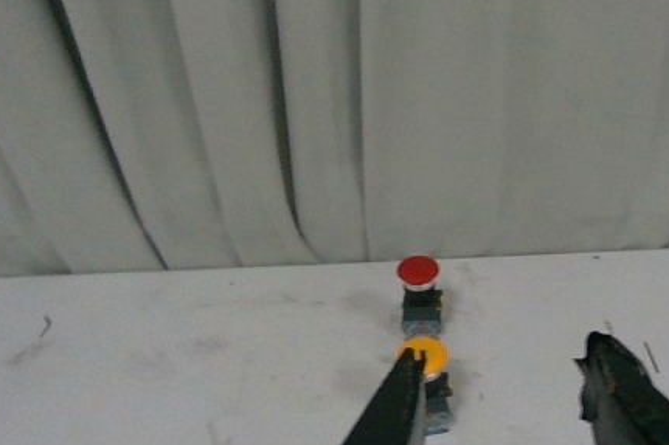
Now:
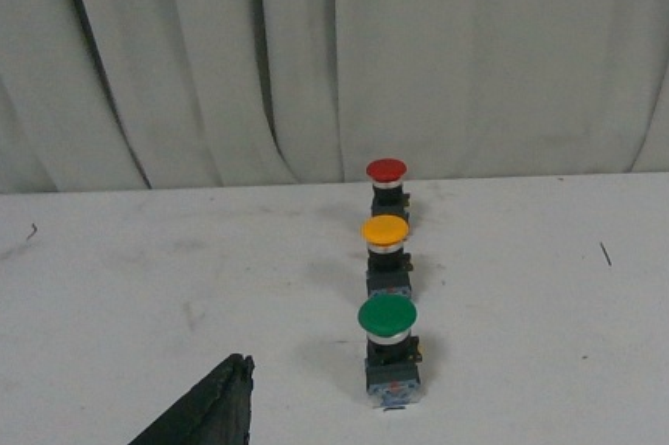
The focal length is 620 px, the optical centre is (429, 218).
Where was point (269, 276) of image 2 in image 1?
[296, 387]
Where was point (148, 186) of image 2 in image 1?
[165, 268]
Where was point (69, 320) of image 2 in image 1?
[87, 444]
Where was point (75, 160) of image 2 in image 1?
[88, 244]
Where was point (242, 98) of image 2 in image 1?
[263, 186]
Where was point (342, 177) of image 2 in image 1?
[367, 257]
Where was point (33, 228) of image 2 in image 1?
[46, 322]
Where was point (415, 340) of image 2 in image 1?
out of view
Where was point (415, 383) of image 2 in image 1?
out of view
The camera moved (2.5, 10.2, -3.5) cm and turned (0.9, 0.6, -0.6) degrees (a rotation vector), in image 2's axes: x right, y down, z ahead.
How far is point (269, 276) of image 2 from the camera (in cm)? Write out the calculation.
In image 1: (296, 387)
Lens distortion: small
Without the rotation = (296, 387) rotated by (-0.9, -0.6, 0.6) degrees = (287, 396)
Parallax in y = 396 - 276 = 120 px
Pixels from centre = 396 - 218 = 178 px
Depth = (focal length × move down - pixels from centre × move ahead) / parallax = (620 × 10.2 - 178 × (-3.5)) / 120 = (6324 - (-623)) / 120 = 6947 / 120 = 57.9 cm
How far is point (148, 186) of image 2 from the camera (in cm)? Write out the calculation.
In image 1: (165, 268)
Lens distortion: small
Without the rotation = (165, 268) rotated by (-0.9, -0.6, 0.6) degrees = (156, 275)
Parallax in y = 275 - 186 = 89 px
Pixels from centre = 275 - 218 = 57 px
Depth = (focal length × move down - pixels from centre × move ahead) / parallax = (620 × 10.2 - 57 × (-3.5)) / 89 = (6324 - (-199.5)) / 89 = 6523.5 / 89 = 73.3 cm
